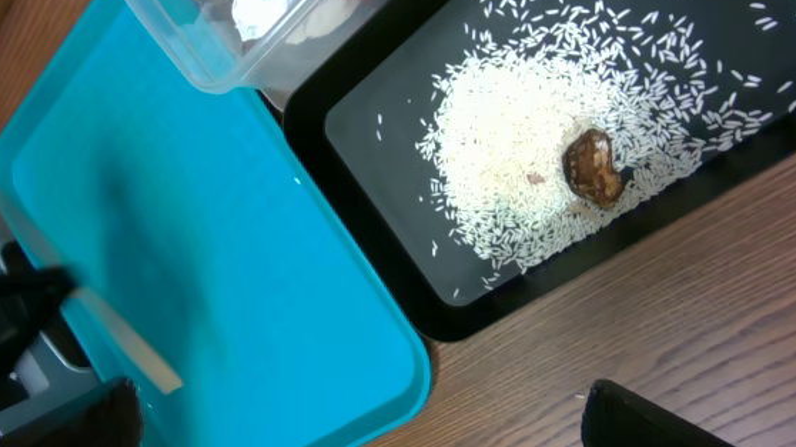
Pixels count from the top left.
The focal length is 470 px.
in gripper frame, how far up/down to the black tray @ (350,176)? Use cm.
down by 2.8
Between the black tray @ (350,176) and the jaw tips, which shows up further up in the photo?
the black tray @ (350,176)
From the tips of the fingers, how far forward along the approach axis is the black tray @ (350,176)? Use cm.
24.3
